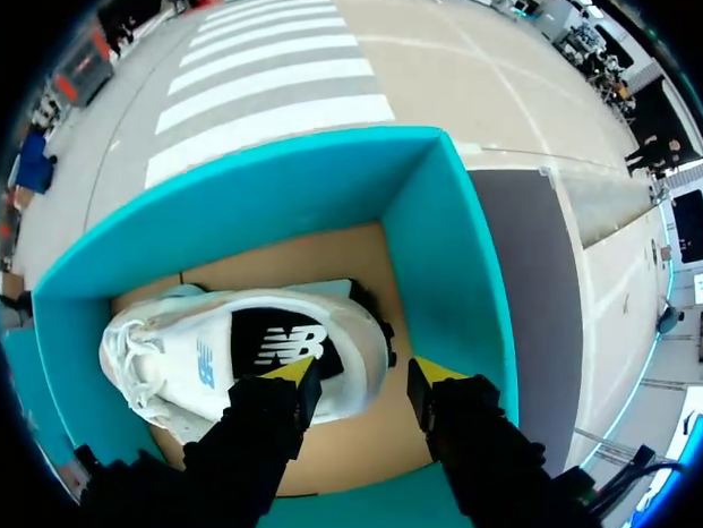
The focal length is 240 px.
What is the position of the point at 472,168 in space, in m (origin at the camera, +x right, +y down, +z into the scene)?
(0.151, -0.123, 0.257)

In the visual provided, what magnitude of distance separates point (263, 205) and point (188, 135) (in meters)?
0.231

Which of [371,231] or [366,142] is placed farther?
[371,231]

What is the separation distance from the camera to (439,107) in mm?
266

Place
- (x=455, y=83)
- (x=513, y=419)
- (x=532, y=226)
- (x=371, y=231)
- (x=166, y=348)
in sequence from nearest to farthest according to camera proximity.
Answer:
(x=513, y=419), (x=166, y=348), (x=371, y=231), (x=532, y=226), (x=455, y=83)

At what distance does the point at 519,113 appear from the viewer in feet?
0.948

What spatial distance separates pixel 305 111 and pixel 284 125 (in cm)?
3.1

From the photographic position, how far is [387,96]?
0.256 metres

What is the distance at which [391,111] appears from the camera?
25.3 cm

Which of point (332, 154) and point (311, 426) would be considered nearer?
point (332, 154)

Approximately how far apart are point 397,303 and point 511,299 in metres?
0.149

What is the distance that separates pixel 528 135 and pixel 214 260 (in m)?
0.490

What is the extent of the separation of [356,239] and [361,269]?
0.028 metres

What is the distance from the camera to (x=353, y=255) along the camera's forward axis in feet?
0.717

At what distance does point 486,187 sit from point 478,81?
24.5 centimetres

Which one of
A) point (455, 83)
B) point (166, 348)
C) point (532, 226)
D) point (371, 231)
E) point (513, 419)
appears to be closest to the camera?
point (513, 419)

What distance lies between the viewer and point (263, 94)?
0.239m

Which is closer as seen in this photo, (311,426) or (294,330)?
(294,330)

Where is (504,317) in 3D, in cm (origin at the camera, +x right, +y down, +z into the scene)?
(6.6, 2.3, 8.7)

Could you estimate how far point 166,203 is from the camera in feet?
0.284

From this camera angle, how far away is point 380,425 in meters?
0.200

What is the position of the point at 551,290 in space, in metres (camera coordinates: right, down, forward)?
(0.280, 0.036, 0.247)

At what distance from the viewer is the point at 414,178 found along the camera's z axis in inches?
5.25
